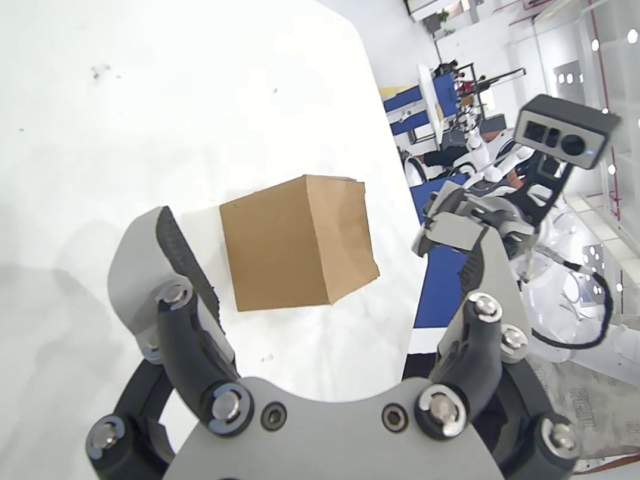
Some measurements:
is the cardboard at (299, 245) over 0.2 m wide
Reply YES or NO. NO.
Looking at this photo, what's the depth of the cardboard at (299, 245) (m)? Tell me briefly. 0.182 m, roughly.
